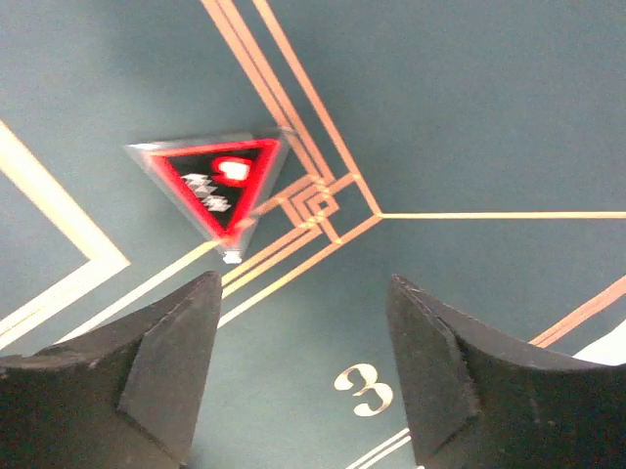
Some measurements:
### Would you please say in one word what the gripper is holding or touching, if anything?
Nothing

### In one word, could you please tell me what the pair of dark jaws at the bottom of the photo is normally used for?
Gripping

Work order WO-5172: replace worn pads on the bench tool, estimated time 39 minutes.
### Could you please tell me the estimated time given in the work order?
39 minutes

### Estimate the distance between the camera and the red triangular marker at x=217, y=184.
In camera coordinates, the red triangular marker at x=217, y=184 has a depth of 178 mm.

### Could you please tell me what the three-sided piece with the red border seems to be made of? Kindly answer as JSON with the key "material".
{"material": "plastic"}

